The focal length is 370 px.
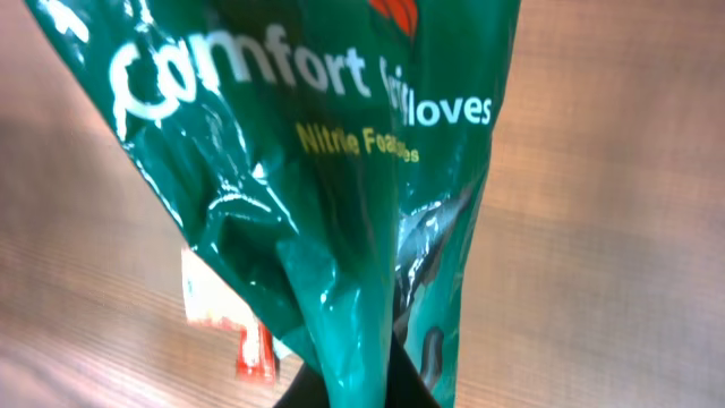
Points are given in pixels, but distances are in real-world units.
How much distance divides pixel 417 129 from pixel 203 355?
0.991 feet

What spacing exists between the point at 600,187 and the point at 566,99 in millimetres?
64

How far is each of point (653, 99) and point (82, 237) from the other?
0.485 metres

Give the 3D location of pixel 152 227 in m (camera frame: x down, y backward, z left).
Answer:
(0.022, -0.332, 0.188)

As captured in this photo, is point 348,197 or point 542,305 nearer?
point 348,197

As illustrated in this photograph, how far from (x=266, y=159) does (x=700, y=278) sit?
29.1 cm

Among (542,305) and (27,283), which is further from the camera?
(27,283)

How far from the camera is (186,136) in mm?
62

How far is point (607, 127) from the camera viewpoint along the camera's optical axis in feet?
0.802

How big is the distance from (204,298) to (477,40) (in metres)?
0.300

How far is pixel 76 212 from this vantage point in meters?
0.355

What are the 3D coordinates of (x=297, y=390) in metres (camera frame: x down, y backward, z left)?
(0.031, -0.060, 0.010)

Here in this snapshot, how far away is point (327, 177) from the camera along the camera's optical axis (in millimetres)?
67

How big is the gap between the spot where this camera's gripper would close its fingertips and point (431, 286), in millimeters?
30

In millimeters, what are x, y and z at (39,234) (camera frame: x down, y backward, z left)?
(31, -365, 322)

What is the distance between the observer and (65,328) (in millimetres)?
355

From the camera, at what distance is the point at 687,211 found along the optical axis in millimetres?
232

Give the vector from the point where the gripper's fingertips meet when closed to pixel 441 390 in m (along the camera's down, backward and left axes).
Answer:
(0.032, -0.035, -0.029)

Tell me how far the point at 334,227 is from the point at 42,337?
1.471ft

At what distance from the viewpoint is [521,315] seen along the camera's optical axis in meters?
0.255

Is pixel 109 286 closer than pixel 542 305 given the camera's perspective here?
No

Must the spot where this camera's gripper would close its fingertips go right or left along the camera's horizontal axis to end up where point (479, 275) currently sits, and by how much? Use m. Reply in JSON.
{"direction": "right", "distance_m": 0.086}

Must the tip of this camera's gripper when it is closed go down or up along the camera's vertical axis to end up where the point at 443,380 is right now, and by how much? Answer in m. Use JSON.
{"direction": "down", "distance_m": 0.028}

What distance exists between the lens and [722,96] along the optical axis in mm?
229

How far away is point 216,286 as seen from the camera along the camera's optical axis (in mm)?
313

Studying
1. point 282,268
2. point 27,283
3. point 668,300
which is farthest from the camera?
point 27,283

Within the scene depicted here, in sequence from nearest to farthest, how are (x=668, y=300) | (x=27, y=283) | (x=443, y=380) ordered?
(x=443, y=380)
(x=668, y=300)
(x=27, y=283)
